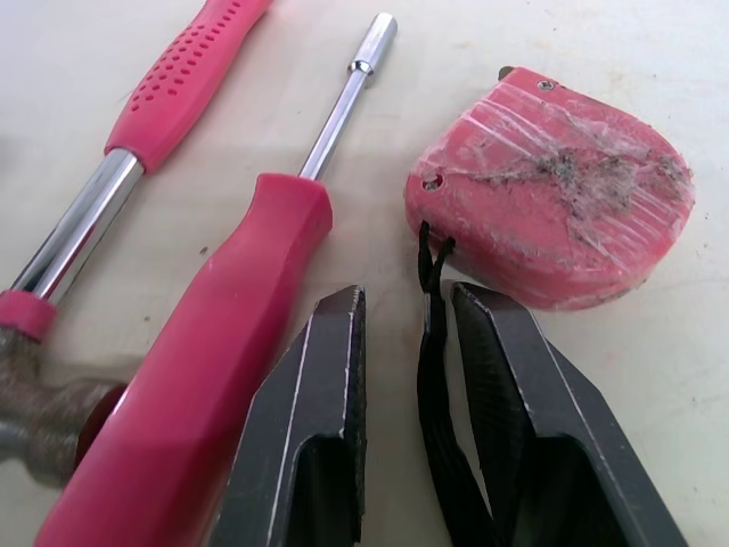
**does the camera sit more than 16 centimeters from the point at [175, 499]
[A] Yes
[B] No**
B

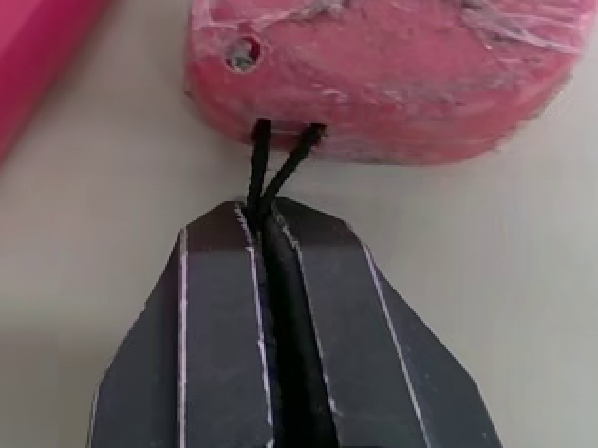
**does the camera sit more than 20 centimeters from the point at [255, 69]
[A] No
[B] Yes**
A

